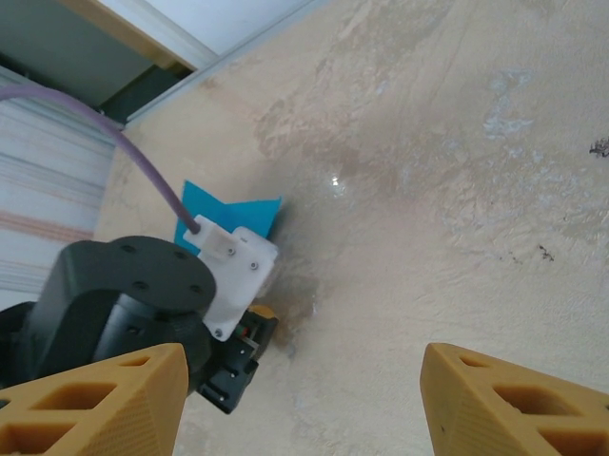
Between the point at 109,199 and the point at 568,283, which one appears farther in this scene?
the point at 109,199

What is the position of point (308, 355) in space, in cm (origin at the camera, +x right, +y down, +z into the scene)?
(0.6, 11.3, 32.5)

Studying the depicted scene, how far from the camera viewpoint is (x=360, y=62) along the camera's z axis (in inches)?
15.11

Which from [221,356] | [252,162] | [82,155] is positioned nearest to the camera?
[221,356]

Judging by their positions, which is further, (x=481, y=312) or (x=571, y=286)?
(x=481, y=312)

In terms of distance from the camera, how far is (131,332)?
16.2 centimetres

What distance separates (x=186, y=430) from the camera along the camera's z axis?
1.309 ft

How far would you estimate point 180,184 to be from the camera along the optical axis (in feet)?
1.828

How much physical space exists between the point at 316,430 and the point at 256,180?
26.7 centimetres

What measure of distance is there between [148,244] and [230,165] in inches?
11.91

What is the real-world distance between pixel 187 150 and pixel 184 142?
1.07 inches

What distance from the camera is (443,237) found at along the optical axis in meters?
0.276

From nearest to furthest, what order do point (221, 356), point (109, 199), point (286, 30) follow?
point (221, 356) → point (286, 30) → point (109, 199)

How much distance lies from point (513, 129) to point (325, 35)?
257mm

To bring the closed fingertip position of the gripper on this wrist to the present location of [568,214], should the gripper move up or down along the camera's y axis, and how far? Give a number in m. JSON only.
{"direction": "up", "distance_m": 0.041}

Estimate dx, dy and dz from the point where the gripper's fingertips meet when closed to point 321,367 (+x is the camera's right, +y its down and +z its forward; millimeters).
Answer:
(15, 85, 219)

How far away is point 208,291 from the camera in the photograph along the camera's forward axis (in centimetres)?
18.9

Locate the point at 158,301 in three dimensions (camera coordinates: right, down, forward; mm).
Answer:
(-63, 33, 163)

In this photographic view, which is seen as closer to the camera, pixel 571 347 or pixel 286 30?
pixel 571 347

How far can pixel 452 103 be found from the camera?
302 mm

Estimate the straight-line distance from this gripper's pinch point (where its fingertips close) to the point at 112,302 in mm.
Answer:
102

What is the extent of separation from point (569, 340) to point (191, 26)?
656mm

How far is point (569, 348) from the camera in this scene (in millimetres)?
211

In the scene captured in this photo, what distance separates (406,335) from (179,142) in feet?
1.560

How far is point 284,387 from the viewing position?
0.332 meters

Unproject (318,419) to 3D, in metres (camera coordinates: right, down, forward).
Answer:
(0.013, 0.157, 0.301)

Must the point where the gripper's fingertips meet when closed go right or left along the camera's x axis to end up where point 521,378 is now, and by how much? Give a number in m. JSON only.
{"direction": "right", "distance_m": 0.042}
